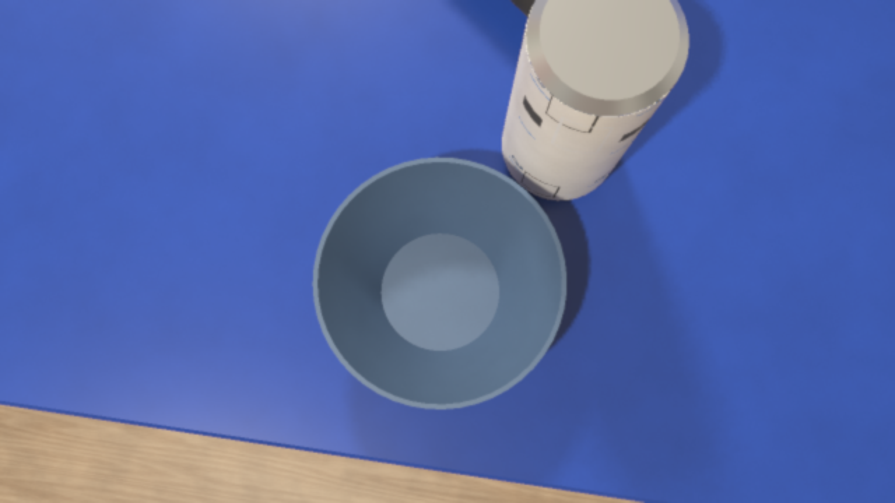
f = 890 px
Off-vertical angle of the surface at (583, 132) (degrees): 0
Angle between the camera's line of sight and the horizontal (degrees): 81
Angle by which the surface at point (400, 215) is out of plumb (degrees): 31
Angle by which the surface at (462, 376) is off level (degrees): 59
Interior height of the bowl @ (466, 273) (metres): 0.039
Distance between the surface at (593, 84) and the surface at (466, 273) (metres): 0.141
